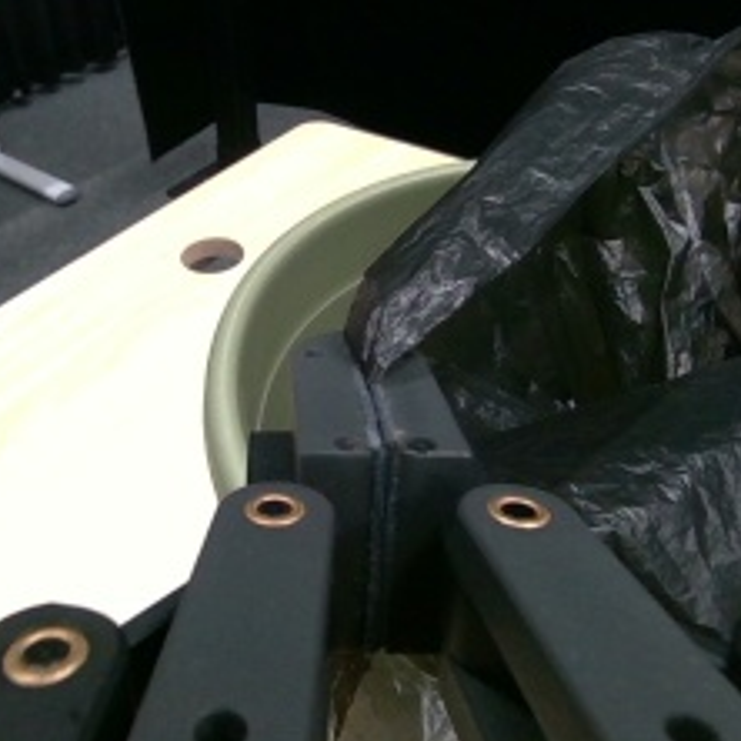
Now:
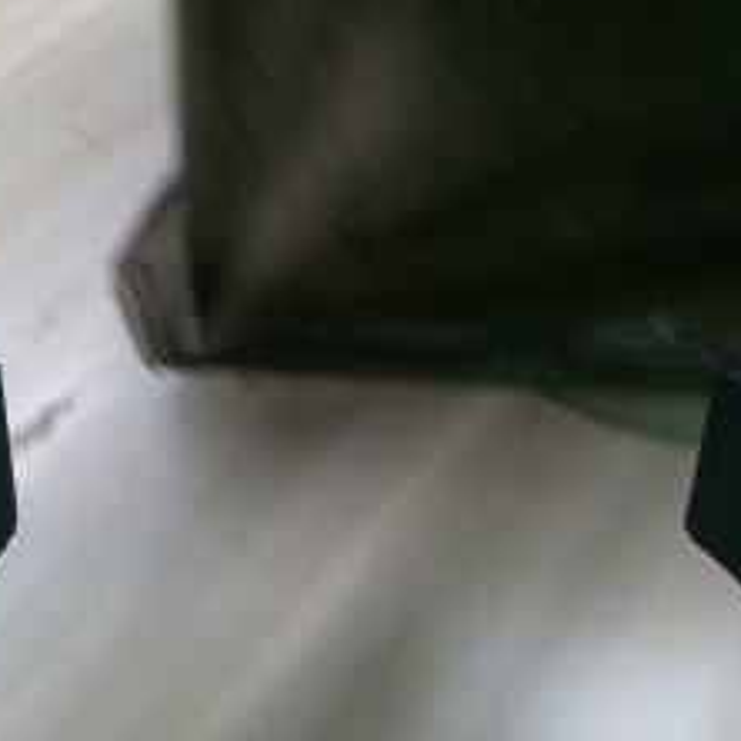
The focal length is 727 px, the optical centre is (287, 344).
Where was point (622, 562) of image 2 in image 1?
out of view
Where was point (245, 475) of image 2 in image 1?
out of view
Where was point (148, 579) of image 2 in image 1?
out of view
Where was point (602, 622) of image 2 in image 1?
out of view
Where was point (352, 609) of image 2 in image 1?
out of view
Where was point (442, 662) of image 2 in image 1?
out of view
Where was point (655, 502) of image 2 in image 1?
out of view
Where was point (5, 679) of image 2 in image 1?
out of view
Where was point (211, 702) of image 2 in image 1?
out of view
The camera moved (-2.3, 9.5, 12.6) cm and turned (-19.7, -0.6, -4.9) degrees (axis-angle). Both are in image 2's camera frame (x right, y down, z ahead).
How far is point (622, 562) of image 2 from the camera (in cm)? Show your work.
In image 1: out of view, so can't triangulate
Depth ≈ 16.7 cm
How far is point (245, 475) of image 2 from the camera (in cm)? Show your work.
In image 1: out of view, so can't triangulate
Depth ≈ 17.6 cm
